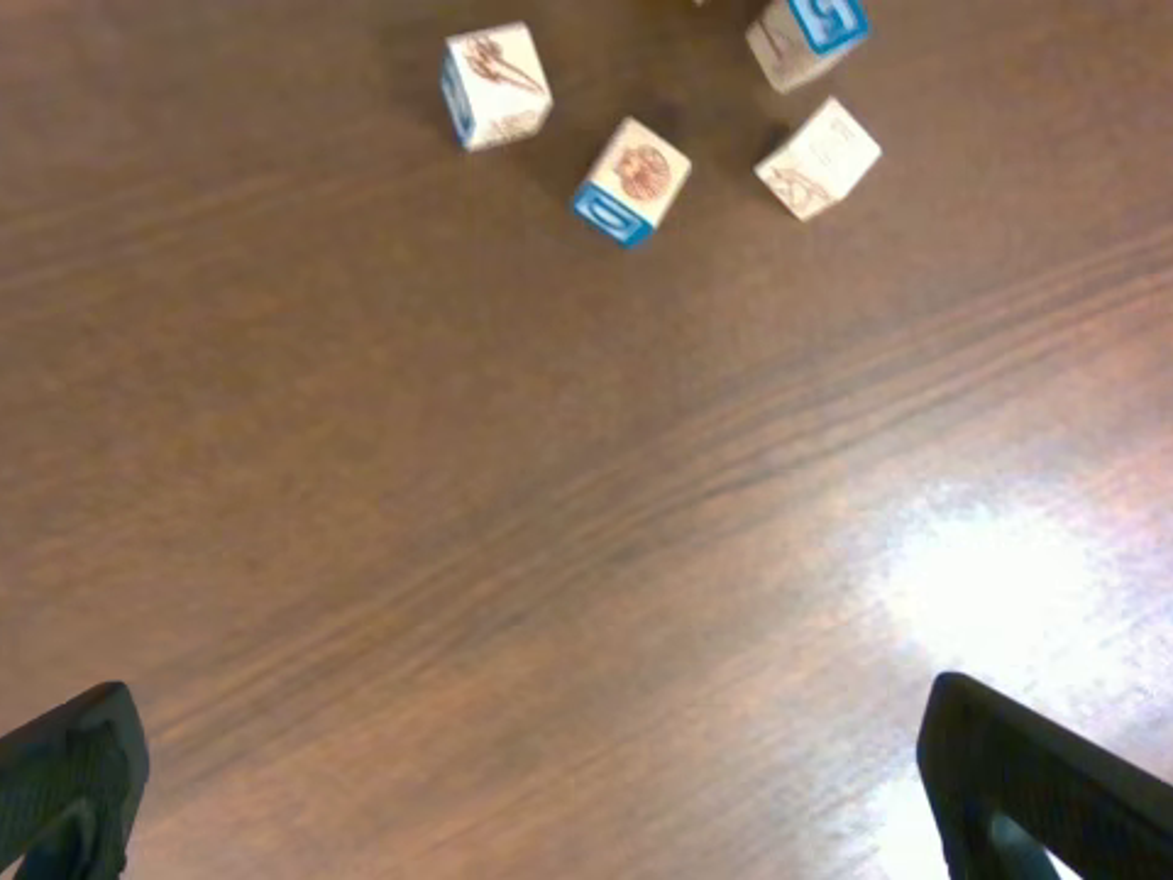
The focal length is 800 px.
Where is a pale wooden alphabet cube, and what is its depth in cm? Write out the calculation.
Position in the image: (814, 169)
Edges: (794, 134), (847, 192)
Apparent span = sqrt((847 - 794)^2 + (192 - 134)^2) = 79 px
Real span ≈ 3.1 cm
Distance from the camera = focal length * real span / apparent span = 800 * 3.1 / 79 = 31.4 cm
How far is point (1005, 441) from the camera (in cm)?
36.1
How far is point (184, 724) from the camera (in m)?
0.277
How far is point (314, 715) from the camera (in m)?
0.287
